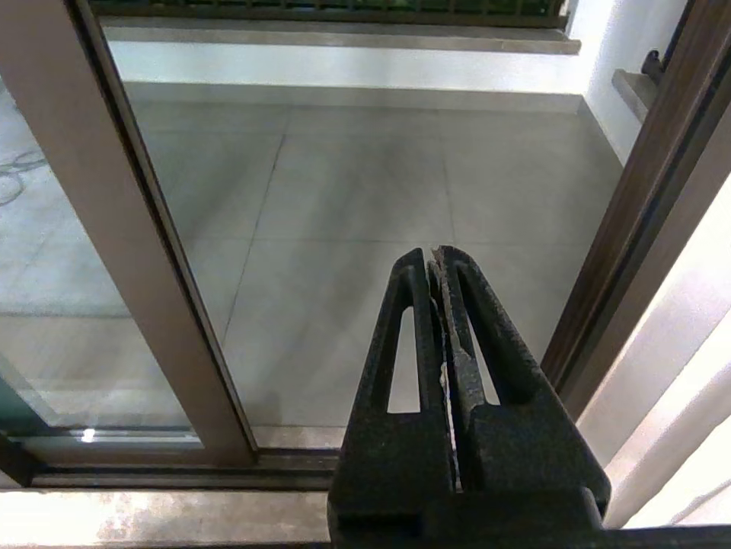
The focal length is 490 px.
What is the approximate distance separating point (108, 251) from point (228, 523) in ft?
1.838

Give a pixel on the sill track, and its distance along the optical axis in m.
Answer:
[133,477], 0.973 m

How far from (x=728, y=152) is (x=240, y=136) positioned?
5.457ft

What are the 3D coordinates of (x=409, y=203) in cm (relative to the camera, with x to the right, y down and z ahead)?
(14.5, -22.8, 159.0)

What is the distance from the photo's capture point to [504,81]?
1.966m

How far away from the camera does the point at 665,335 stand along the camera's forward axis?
0.499 metres

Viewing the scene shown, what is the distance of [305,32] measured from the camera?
73.83 inches

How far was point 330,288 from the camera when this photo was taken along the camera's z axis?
133.1cm

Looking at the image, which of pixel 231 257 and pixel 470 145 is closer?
pixel 231 257

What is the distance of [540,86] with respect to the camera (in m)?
1.976

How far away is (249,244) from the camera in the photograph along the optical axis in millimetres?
1441

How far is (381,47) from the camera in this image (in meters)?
1.888

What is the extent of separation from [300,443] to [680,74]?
90.5 cm

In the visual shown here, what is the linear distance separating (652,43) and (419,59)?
81.9 cm

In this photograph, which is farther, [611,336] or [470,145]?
[470,145]

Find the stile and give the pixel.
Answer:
[110,251]

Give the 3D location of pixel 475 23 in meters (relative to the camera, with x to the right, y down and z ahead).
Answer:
(0.437, -0.989, 1.912)

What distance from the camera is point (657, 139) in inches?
18.15

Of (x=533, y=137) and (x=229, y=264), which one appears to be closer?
(x=229, y=264)
